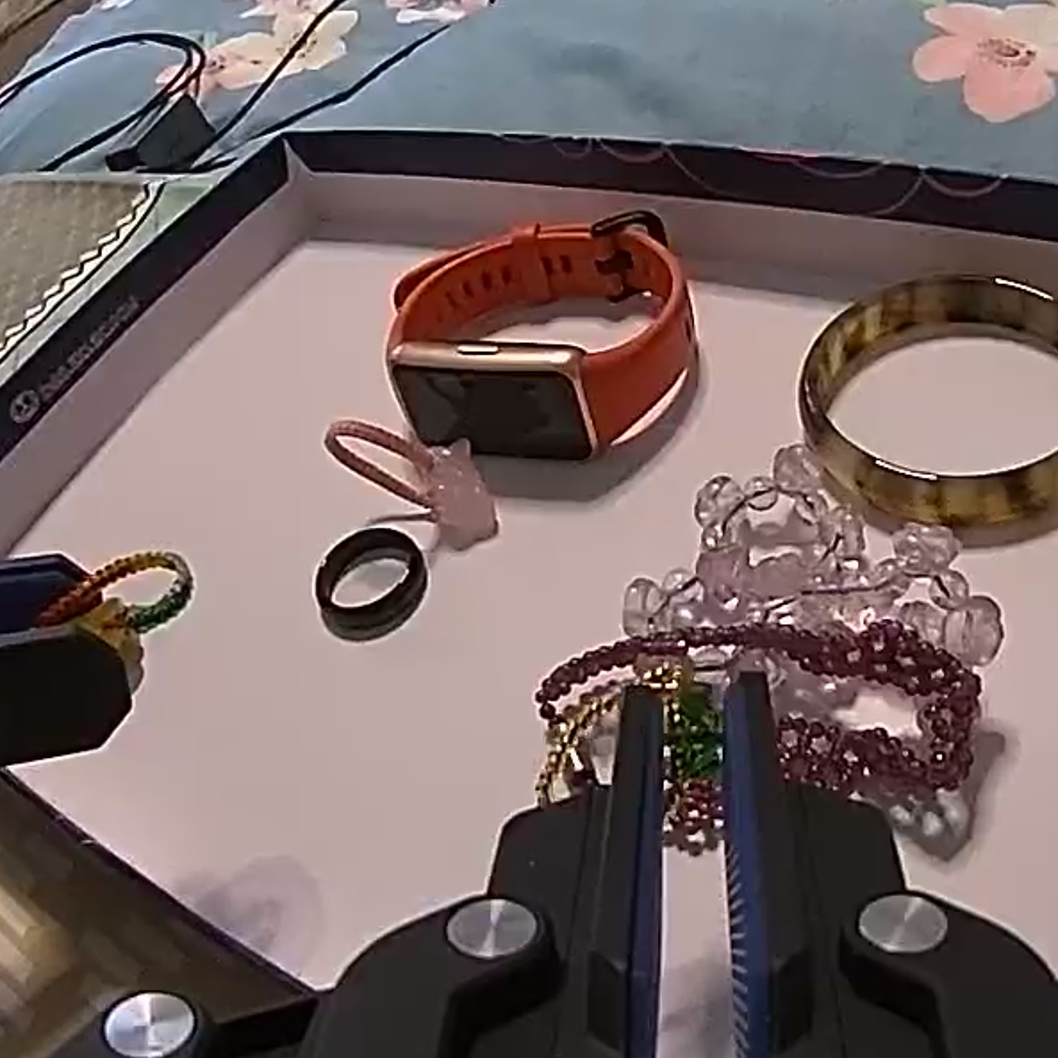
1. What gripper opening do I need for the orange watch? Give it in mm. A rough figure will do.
~62 mm.
